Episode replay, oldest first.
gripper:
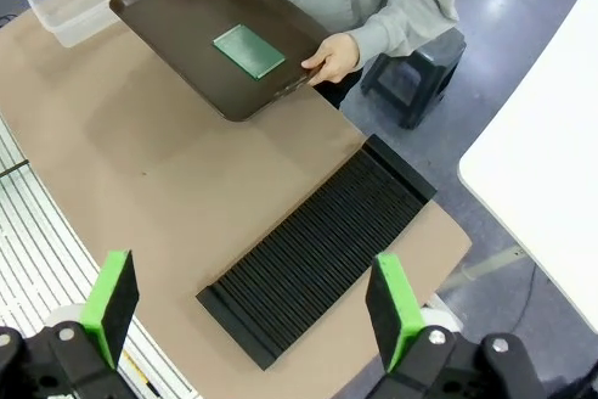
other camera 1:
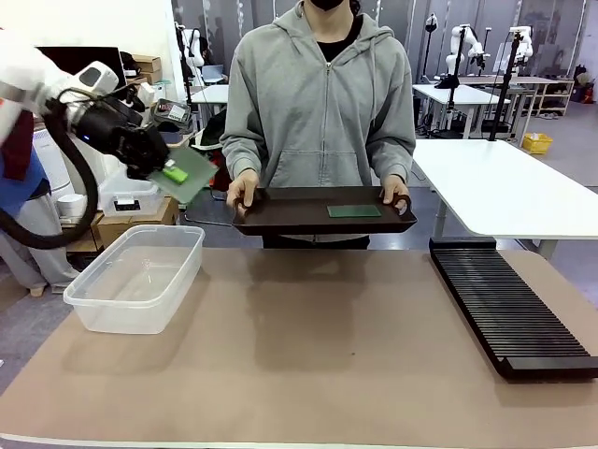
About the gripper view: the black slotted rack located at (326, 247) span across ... 17.8cm.
